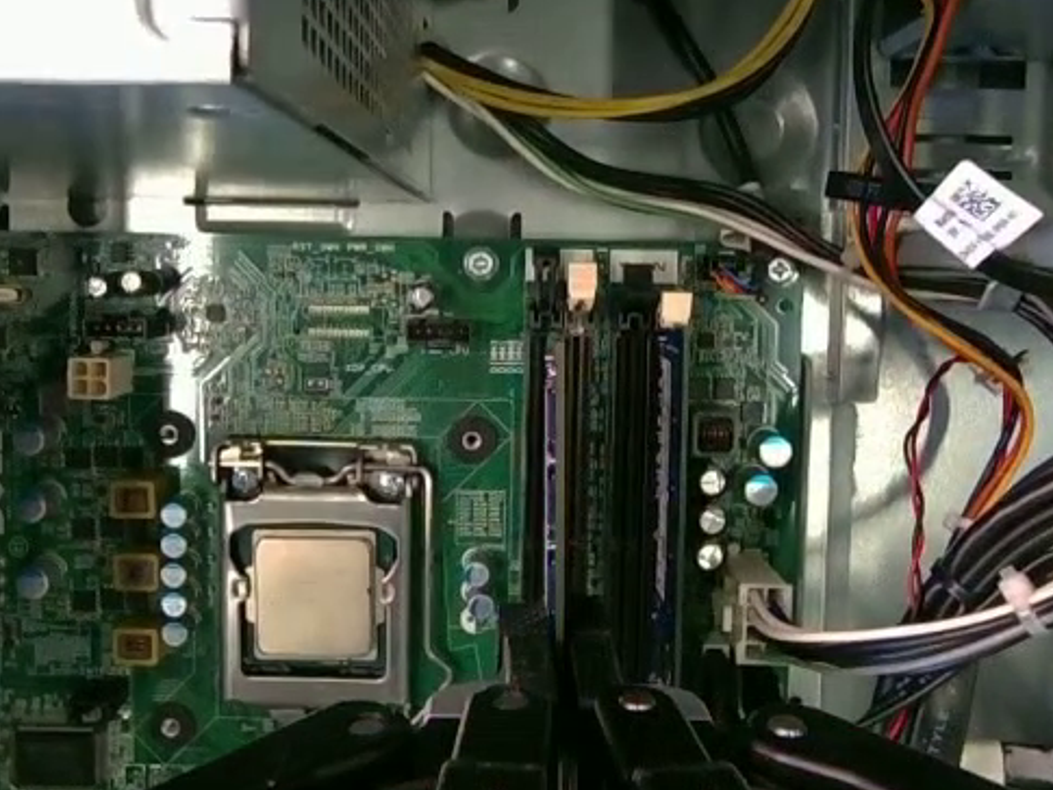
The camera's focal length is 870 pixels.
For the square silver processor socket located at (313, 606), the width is 0.031 m.
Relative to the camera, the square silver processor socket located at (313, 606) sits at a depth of 0.208 m.
